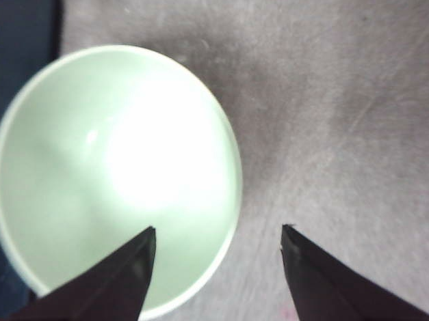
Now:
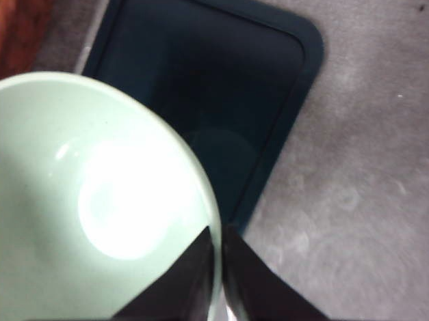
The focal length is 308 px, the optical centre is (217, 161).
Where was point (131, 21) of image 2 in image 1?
out of view
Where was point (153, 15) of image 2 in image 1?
out of view
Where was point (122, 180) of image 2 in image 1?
out of view
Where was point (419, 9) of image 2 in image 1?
out of view
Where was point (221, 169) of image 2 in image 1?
hidden
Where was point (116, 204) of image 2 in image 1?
out of view
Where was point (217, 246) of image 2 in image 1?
on the gripper
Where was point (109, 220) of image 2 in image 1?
out of view
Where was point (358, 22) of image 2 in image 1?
out of view
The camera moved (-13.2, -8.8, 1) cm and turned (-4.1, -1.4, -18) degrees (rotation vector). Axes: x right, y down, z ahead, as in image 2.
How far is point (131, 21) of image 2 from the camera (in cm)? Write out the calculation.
In image 1: out of view, so can't triangulate
Depth ≈ 22.9 cm
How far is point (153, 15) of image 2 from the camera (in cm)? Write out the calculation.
In image 1: out of view, so can't triangulate
Depth ≈ 22.5 cm
